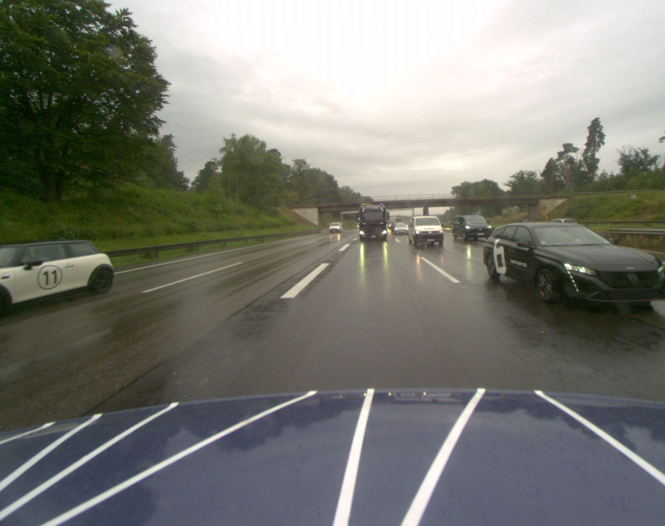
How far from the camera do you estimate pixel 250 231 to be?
36661 mm

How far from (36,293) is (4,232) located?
34.2 feet

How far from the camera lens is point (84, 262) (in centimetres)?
850

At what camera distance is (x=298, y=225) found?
57.1 meters

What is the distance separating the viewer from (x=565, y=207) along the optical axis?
60506 millimetres

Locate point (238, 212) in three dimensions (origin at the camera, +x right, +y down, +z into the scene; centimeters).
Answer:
(-1138, -649, 4221)

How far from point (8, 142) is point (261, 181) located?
119 feet

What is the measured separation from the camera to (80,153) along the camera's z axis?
79.2ft

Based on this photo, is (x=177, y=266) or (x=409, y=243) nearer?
(x=177, y=266)

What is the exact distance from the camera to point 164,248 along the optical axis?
1877 centimetres

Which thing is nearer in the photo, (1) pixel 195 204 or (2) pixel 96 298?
(2) pixel 96 298

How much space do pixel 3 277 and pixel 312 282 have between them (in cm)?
616

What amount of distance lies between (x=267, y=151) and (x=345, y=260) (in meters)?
44.1

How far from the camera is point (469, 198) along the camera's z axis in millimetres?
66754

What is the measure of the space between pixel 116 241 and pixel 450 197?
6162 centimetres

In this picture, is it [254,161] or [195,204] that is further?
[254,161]

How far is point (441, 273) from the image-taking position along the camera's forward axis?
9.91 meters

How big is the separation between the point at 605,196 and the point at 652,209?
13486mm

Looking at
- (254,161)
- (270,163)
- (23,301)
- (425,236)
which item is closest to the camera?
(23,301)

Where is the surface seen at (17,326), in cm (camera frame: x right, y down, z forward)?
(-569, 110, 694)

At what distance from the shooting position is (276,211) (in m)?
55.3

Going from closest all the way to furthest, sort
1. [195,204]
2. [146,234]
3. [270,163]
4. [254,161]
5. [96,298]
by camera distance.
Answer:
1. [96,298]
2. [146,234]
3. [195,204]
4. [254,161]
5. [270,163]

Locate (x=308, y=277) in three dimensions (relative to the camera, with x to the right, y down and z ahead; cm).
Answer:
(-68, 41, 1041)
